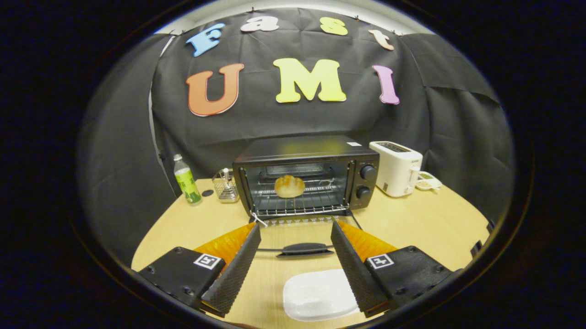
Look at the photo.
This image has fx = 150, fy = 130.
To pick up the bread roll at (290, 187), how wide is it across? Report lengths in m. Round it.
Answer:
about 0.07m
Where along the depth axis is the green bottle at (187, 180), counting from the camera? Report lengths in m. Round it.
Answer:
about 0.36m
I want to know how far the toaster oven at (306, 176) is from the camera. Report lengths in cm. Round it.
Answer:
about 50cm
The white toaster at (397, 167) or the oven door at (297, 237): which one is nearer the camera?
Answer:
the oven door
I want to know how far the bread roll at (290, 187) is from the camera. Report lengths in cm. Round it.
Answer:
about 34cm
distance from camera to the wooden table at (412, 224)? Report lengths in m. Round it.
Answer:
about 0.27m
